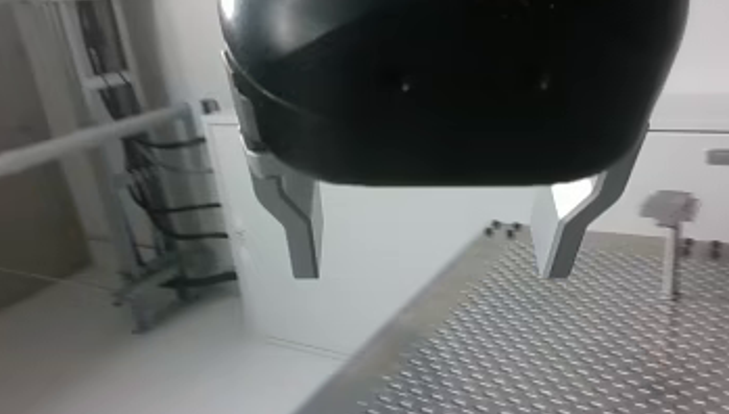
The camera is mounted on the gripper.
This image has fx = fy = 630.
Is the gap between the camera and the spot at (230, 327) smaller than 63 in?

nope

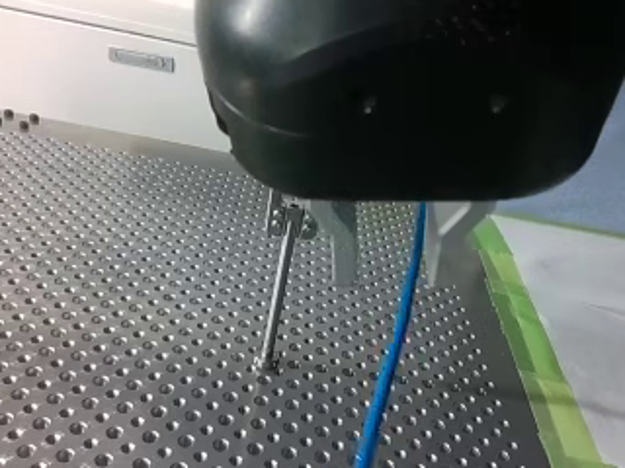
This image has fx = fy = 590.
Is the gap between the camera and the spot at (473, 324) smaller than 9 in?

nope

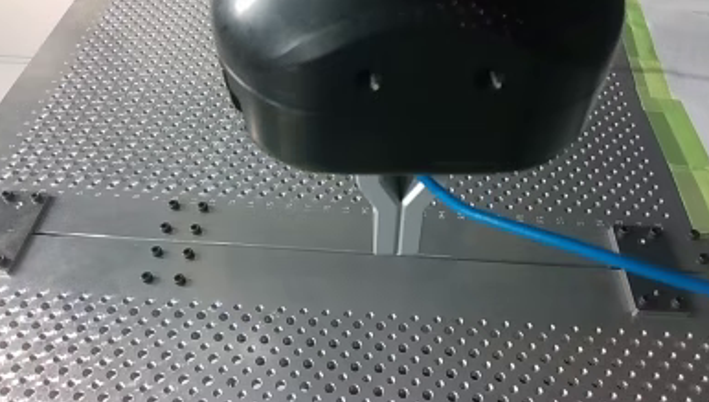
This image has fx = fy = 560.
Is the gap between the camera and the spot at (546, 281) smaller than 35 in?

yep

